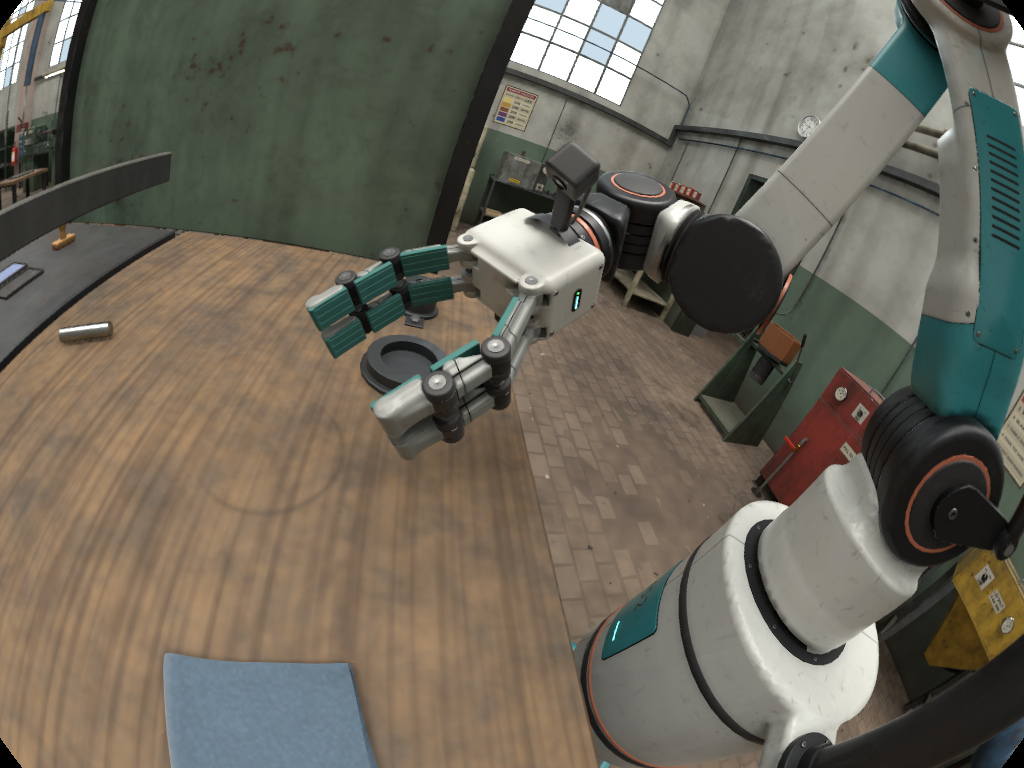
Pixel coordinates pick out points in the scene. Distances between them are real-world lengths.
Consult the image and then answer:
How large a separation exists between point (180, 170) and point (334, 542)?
2.972 feet

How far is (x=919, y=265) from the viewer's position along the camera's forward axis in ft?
4.716

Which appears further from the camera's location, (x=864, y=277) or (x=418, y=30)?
(x=864, y=277)

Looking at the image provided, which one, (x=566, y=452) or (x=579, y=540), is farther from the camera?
(x=566, y=452)

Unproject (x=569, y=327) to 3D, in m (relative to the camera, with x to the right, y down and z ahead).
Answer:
(0.487, -0.478, 3.126)

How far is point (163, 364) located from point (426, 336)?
353 millimetres

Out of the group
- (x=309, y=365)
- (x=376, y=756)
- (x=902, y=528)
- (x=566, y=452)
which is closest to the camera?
(x=376, y=756)

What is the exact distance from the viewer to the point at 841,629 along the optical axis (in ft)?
0.582

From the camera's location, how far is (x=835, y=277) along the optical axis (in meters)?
2.210

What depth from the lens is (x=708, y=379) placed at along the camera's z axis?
340.0 cm

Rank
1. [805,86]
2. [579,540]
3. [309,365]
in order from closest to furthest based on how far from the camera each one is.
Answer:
1. [309,365]
2. [579,540]
3. [805,86]

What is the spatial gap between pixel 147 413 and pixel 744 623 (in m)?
0.564

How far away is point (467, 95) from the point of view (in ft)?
1.880

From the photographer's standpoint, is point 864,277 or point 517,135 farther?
point 517,135

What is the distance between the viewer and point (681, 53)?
3.665m

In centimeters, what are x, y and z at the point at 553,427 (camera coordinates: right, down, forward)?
(21.6, 22.7, 194.0)

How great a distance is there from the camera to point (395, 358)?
43.6 centimetres

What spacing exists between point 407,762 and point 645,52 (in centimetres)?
646.7

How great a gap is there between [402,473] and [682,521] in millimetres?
1756

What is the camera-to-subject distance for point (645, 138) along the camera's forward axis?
4.550 meters

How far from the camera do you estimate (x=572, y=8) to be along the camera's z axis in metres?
3.255

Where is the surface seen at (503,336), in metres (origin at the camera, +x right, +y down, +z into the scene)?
(-0.004, -0.024, 0.188)

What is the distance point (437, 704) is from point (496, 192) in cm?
555.1
